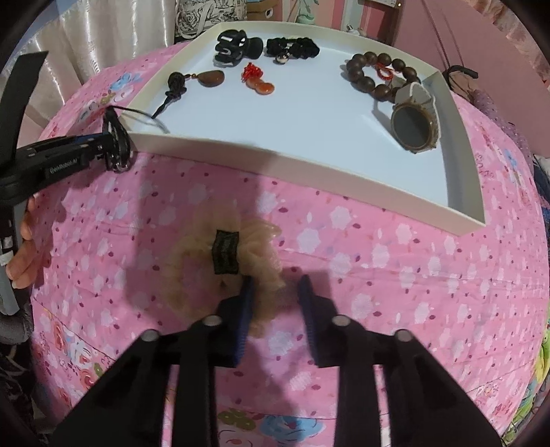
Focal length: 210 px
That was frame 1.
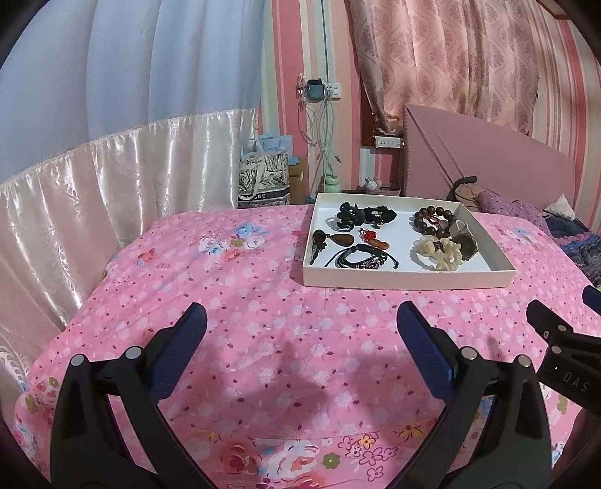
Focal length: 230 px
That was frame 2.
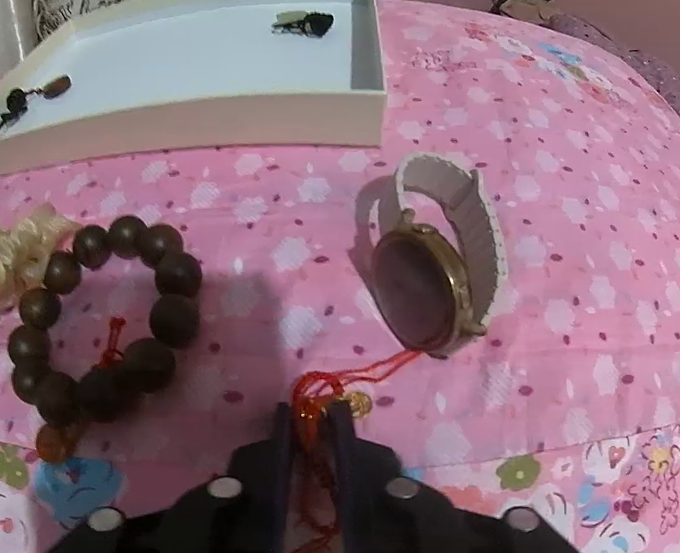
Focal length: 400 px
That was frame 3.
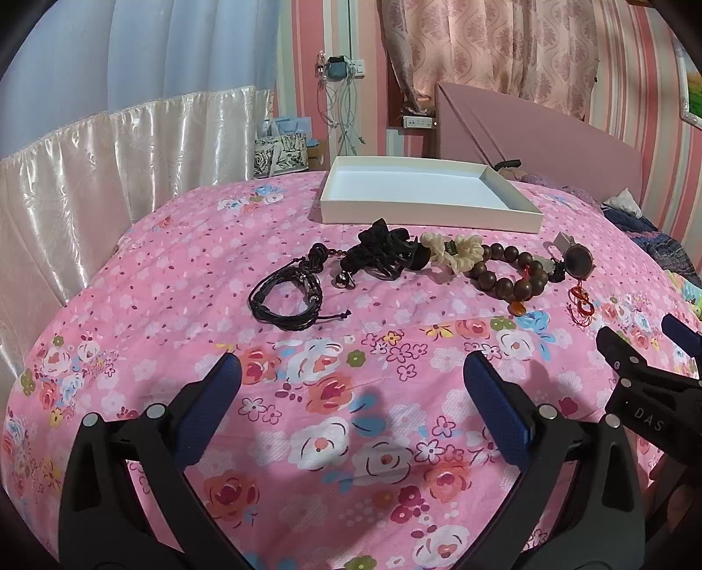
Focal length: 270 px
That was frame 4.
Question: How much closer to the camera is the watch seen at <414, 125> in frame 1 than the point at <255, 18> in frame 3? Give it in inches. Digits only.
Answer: 6.8

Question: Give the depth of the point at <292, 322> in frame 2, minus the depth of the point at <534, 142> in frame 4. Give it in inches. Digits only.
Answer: -32.1

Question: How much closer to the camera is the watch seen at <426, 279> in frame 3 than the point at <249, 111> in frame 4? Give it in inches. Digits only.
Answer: 22.2

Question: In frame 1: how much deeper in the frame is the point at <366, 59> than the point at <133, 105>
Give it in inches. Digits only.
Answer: 1.4

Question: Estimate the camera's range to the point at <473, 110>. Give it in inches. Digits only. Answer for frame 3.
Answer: 8.8

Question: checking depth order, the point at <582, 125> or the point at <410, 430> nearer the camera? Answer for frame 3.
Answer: point at <410, 430>

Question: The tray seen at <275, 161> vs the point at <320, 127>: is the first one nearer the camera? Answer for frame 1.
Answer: Yes

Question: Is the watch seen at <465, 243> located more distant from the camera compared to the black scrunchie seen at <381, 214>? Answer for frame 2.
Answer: No

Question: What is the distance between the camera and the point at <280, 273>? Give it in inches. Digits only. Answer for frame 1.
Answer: 5.4

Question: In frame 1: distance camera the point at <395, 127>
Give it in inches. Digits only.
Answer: 6.3

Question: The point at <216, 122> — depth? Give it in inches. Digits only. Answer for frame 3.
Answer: 7.6

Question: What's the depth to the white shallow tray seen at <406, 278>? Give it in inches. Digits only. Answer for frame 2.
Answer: 11.2

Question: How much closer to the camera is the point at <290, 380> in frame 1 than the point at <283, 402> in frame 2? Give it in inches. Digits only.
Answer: 2.5

